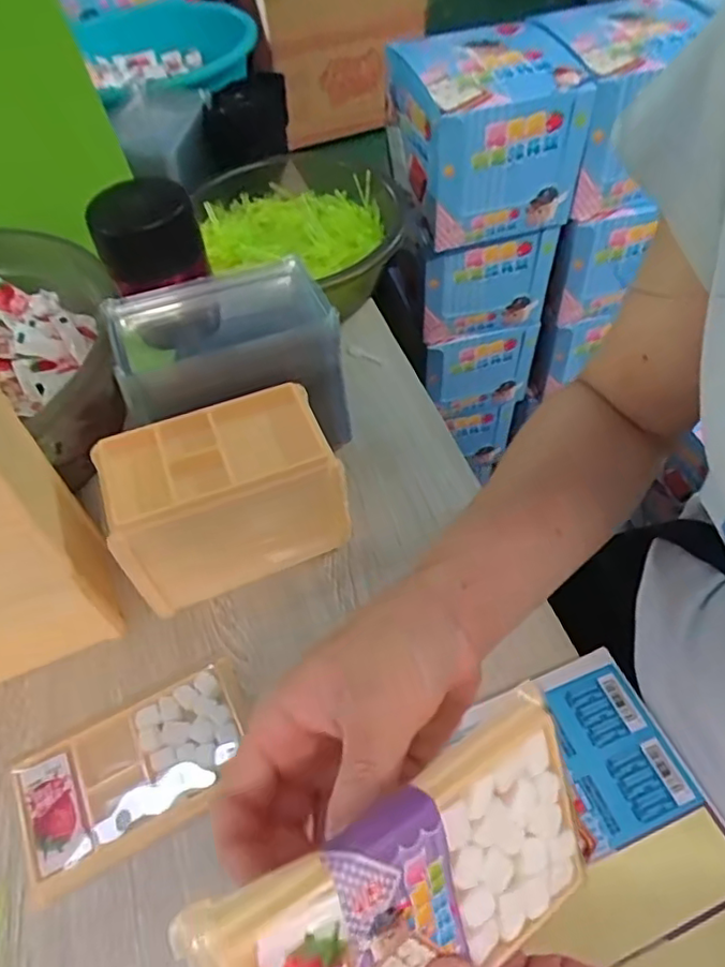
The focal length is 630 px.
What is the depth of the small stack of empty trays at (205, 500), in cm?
40.5
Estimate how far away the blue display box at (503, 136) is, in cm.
61.3
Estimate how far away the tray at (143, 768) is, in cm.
35.7
